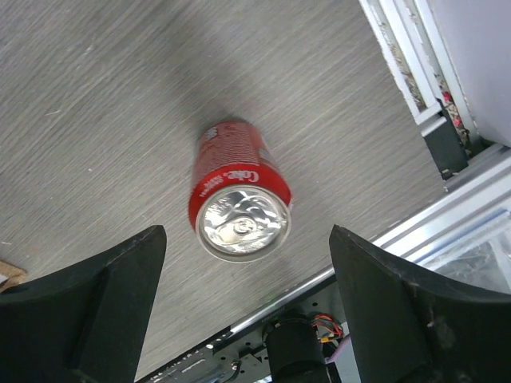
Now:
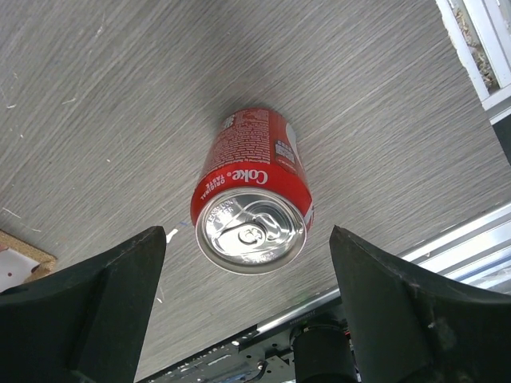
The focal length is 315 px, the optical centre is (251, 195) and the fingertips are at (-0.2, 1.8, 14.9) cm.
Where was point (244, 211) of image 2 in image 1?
[237, 206]
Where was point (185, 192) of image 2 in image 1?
[165, 199]
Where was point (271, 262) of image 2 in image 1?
[260, 249]
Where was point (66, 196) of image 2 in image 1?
[43, 207]
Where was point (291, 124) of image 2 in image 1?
[263, 135]
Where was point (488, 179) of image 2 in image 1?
[422, 181]
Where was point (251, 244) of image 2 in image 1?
[244, 234]
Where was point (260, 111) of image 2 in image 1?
[238, 123]
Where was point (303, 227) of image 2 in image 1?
[287, 217]
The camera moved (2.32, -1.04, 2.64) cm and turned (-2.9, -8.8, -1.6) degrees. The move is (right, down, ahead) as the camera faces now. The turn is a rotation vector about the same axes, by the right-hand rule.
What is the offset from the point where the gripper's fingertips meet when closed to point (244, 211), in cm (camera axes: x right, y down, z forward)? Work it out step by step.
In image 1: (237, 206)
Lens distortion: small
Without the rotation = (237, 206) rotated by (2.9, 8.8, 1.6) degrees = (285, 190)
Disparity in x = 285 - 244 = 41 px
Pixels from centre = 285 - 251 = 34 px
Depth = (focal length * move right - pixels from centre * move ahead) / disparity = (315 * 2.32 - 34 * 2.64) / 41 = (730.8 - 89.76) / 41 = 641.04 / 41 = 15.6 cm
Right of the camera = (x - centre x) * depth / focal length = (244 - 251) * 15.6 / 315 = -0.3 cm
Down from the camera = (y - centre y) * depth / focal length = (211 - 195) * 15.6 / 315 = 0.8 cm
From the fingertips = (right, down, depth) - fingertips = (-0.3, 0.8, 15.6) - (-0.2, 1.8, 14.9) = (-0.1, -1.0, 0.7) cm
If I closed now, would that point be between the fingertips? maybe
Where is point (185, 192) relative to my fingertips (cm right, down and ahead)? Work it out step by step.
In image 1: (165, 199)
Lens distortion: small
Without the rotation = (165, 199) rotated by (2.9, 8.8, 1.6) degrees = (215, 181)
Disparity in x = 215 - 185 = 30 px
Pixels from centre = 215 - 251 = -36 px
Depth = (focal length * move right - pixels from centre * move ahead) / disparity = (315 * 2.32 - (-36) * 2.64) / 30 = (730.8 - (-95.04)) / 30 = 825.84 / 30 = 27.5 cm
Right of the camera = (x - centre x) * depth / focal length = (185 - 251) * 27.5 / 315 = -5.8 cm
Down from the camera = (y - centre y) * depth / focal length = (192 - 195) * 27.5 / 315 = -0.3 cm
From the fingertips = (right, down, depth) - fingertips = (-5.8, -0.3, 27.5) - (-0.2, 1.8, 14.9) = (-5.6, -2.1, 12.6) cm
If I closed now, would that point be between the fingertips? no
